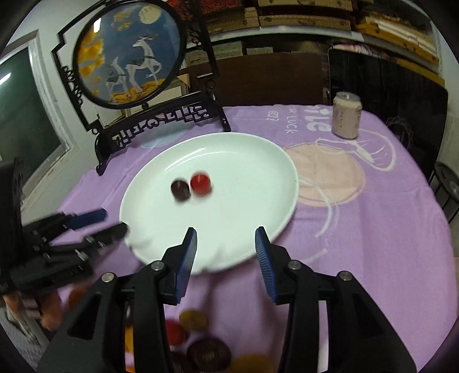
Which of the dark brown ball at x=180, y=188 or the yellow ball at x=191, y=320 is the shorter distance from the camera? the yellow ball
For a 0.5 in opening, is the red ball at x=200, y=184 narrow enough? nope
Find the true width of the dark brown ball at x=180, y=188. 1.0 in
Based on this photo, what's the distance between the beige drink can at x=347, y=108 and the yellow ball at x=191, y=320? 15.9 in
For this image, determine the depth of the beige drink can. 10.2 in
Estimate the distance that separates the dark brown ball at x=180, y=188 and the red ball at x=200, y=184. 1.2 in
